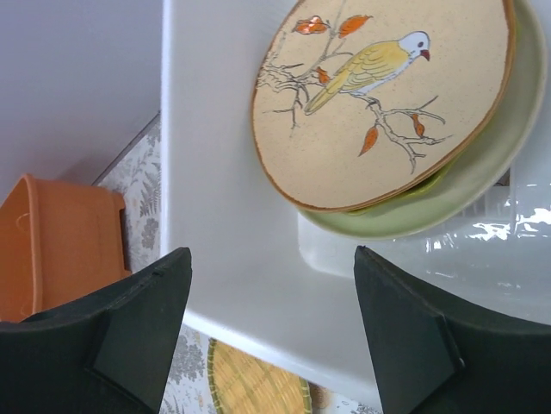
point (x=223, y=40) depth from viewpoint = 11.5 in
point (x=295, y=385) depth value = 14.6 in
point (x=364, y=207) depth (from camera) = 8.9 in
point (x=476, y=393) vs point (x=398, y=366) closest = point (x=476, y=393)
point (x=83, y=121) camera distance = 23.6 in
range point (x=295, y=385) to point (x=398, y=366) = 12.2 in
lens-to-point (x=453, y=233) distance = 11.0 in
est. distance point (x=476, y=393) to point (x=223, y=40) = 12.0 in
